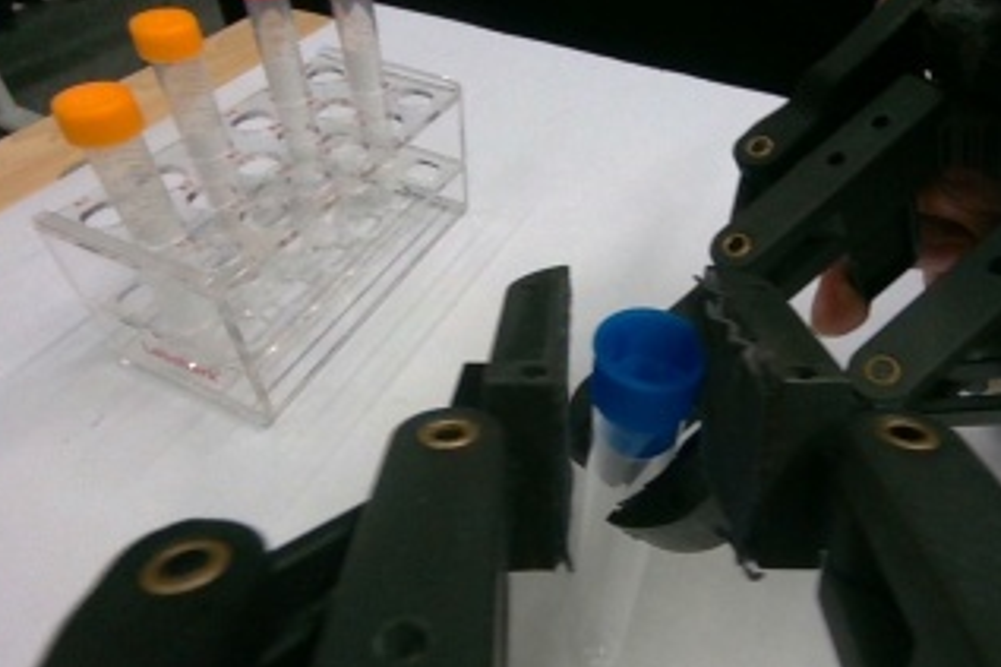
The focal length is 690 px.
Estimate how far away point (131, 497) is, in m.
0.239
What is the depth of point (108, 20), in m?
1.899
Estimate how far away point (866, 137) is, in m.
0.130
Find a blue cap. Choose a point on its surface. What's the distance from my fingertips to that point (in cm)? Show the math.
Where the fingertips would meet: at (629, 350), depth ≈ 11.4 cm
Blue cap: at (648, 374), depth ≈ 10.1 cm
Forward = object depth - fingertip depth = 10.1 - 11.4 = -1.3 cm
Right of the fingertips ≈ 0.2 cm
Down from the fingertips ≈ 0.3 cm
Distance = sqrt(forward^2 + right^2 + down^2) = sqrt((-1.3)^2 + 0.2^2 + 0.3^2) = 1.3 cm
